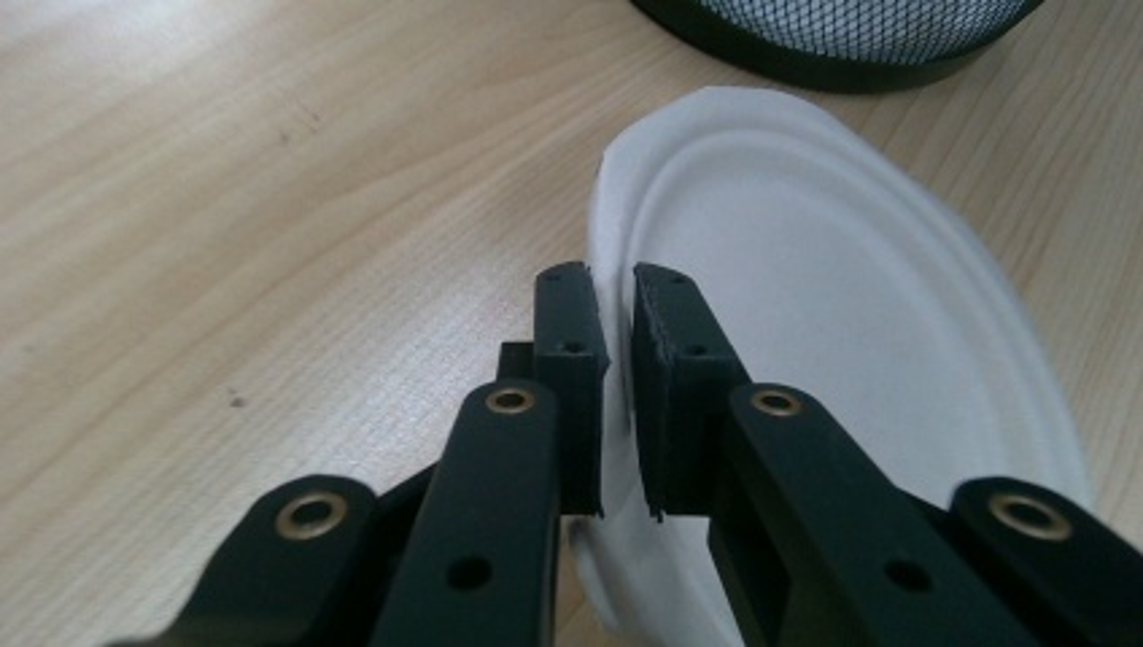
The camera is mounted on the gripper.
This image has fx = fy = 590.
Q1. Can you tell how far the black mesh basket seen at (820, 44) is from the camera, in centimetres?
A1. The camera is 19.3 cm from the black mesh basket seen at (820, 44).

